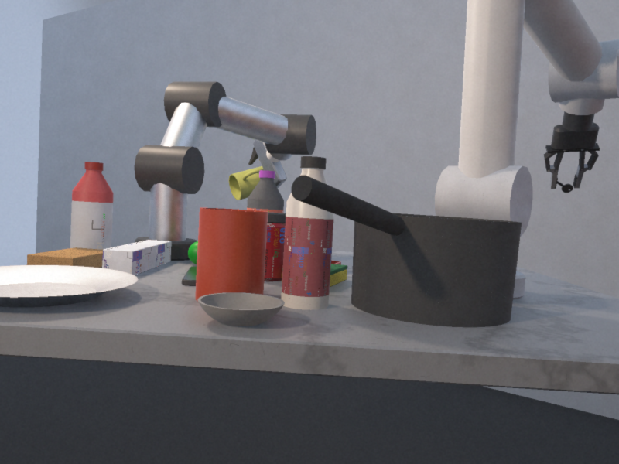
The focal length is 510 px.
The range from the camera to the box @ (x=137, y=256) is 75.1 centimeters.
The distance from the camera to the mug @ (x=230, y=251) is 57.3 centimeters.
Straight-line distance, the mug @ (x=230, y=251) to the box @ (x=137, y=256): 24.4 centimeters.
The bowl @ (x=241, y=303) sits 54.2 centimeters from the camera.
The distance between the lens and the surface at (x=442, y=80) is 275.2 centimeters.
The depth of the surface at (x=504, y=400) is 247.8 centimeters.
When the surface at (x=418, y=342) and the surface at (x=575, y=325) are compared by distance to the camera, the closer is the surface at (x=418, y=342).
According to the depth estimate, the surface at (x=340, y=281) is 79.6 centimeters from the camera.
